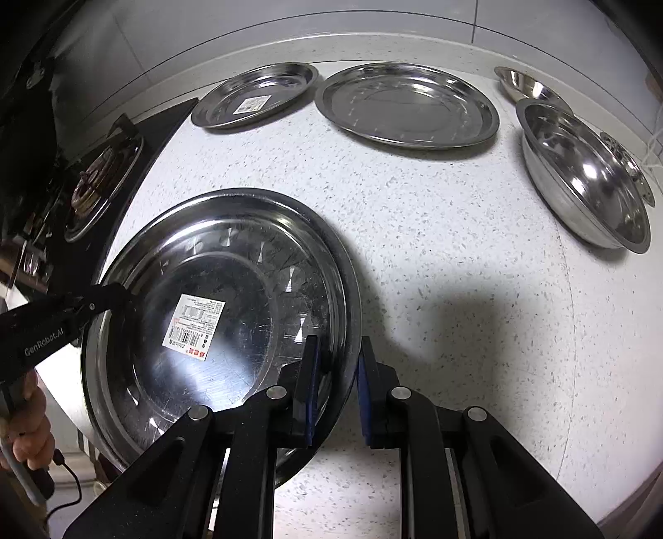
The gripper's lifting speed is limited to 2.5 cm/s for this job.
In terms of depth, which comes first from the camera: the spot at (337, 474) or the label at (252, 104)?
The spot at (337, 474).
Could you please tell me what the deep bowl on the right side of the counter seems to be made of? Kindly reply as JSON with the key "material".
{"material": "metal"}
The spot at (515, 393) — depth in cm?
11.0 cm.
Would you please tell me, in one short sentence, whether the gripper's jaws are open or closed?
The gripper's jaws are open.
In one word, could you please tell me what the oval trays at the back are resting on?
Countertop
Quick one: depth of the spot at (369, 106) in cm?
21.6 cm.
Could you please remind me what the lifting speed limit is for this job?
2.5 cm/s
